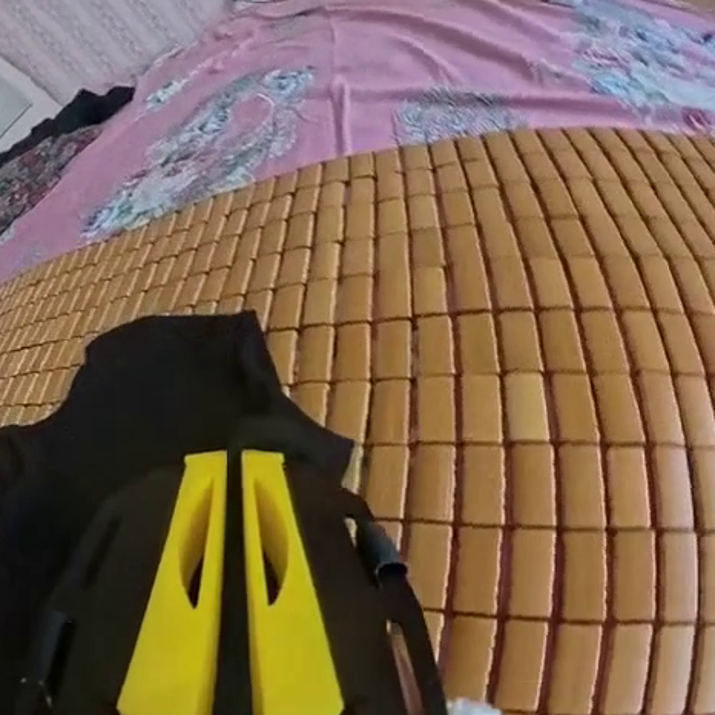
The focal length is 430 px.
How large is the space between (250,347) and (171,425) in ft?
0.245

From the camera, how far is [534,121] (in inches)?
14.37

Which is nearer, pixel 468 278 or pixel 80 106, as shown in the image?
pixel 468 278

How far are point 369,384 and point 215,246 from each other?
21.8 cm

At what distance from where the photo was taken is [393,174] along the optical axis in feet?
1.181

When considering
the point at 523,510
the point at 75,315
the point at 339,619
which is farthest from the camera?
the point at 75,315

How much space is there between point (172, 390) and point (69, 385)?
0.476 ft

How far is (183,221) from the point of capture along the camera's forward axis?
16.65 inches

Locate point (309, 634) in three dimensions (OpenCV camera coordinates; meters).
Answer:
(-0.006, 0.045, 0.061)

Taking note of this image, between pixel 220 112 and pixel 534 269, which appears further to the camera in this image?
pixel 220 112

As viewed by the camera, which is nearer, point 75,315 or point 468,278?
point 468,278

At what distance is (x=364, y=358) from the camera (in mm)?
261

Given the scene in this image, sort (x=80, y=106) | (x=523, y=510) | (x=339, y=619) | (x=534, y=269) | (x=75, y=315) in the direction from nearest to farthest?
(x=339, y=619), (x=523, y=510), (x=534, y=269), (x=75, y=315), (x=80, y=106)

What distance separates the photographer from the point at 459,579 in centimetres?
18.0

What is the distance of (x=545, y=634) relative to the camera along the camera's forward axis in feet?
0.516

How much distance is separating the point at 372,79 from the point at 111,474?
0.519 metres

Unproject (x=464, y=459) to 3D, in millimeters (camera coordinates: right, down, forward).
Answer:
(54, 48, 212)

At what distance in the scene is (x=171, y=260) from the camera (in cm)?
38.7

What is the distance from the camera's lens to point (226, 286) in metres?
0.335

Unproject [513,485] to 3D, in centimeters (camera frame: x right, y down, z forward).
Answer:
(7.7, 5.7, 19.9)

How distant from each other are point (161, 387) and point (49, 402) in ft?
0.512

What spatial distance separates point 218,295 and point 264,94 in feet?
1.339

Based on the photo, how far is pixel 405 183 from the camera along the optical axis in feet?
1.150
